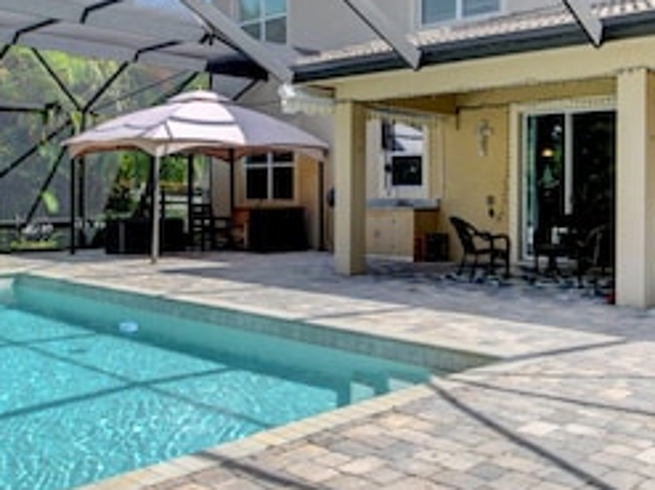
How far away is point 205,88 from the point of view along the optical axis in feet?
62.1

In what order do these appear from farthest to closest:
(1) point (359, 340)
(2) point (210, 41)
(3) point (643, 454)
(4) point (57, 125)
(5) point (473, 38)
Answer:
(4) point (57, 125) → (2) point (210, 41) → (5) point (473, 38) → (1) point (359, 340) → (3) point (643, 454)

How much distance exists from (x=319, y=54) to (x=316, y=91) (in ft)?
1.91

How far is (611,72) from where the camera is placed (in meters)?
8.85

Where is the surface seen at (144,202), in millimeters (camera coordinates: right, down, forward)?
(-3980, -1033, 18735)

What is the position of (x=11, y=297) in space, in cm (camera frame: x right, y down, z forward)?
(-460, 70, 1300)

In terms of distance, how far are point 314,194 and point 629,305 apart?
922 centimetres

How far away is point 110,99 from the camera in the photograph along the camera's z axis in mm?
18376

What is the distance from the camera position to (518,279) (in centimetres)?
1155

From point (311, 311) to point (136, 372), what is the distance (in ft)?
6.10

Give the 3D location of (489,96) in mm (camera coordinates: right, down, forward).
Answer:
(2802, -2564, 13519)

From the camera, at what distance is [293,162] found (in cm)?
1760

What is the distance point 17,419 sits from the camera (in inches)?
275

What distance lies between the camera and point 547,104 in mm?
12761

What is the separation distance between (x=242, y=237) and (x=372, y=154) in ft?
11.9

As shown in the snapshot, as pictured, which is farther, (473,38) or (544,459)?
(473,38)

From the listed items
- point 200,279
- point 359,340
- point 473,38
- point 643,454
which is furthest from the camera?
point 200,279

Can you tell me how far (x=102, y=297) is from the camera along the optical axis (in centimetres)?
1167

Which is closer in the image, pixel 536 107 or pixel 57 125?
pixel 536 107

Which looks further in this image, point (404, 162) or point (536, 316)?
point (404, 162)

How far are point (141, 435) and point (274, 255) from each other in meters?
9.55

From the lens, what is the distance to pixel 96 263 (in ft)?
48.7

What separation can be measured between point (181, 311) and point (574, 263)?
6.66 m
